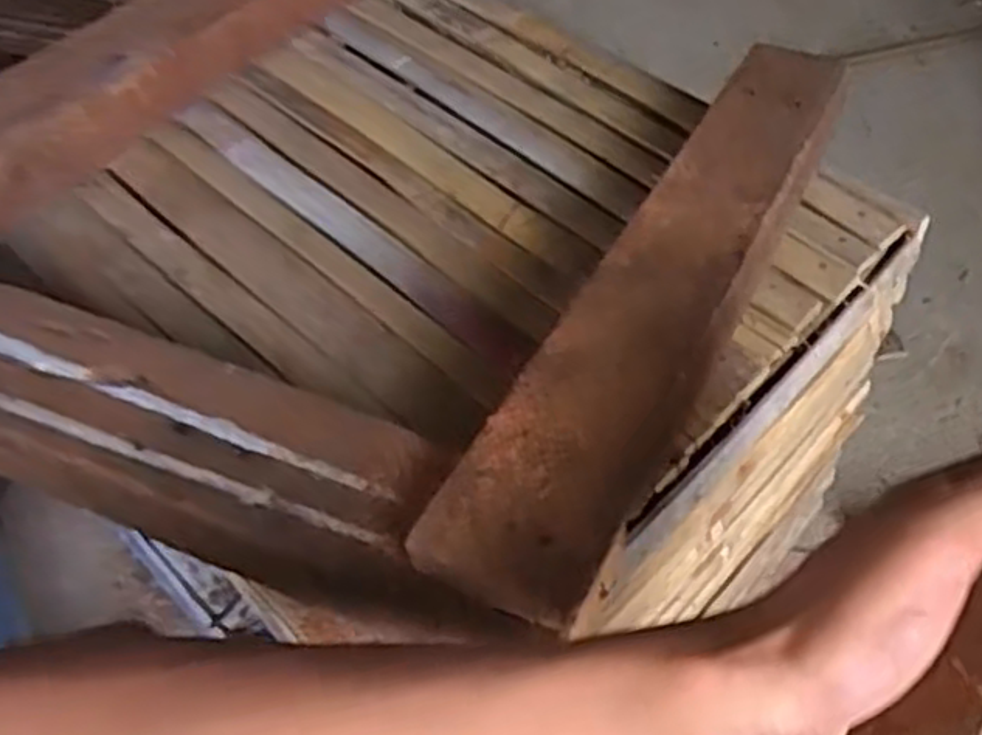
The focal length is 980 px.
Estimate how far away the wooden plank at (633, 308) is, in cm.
43.8
